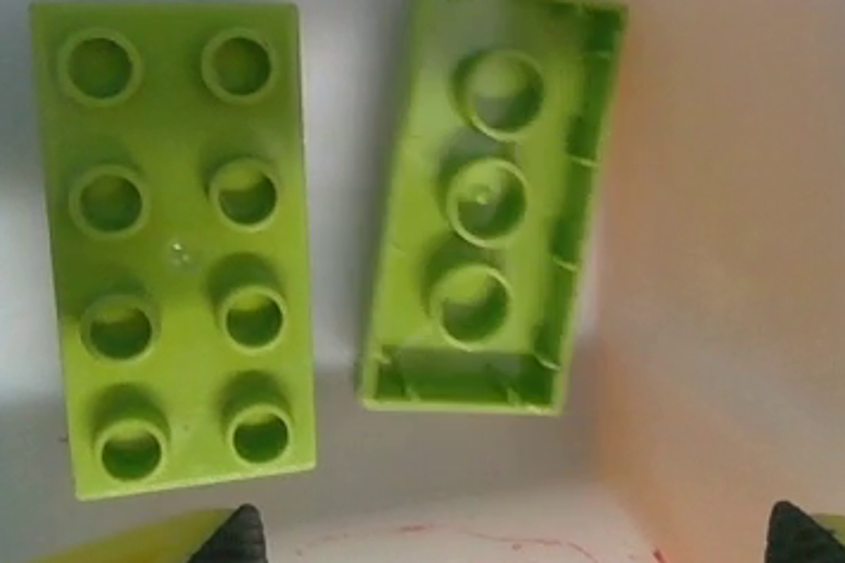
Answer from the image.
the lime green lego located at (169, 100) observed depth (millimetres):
114
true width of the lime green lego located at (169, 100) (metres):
0.030
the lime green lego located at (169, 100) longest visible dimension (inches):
2.5
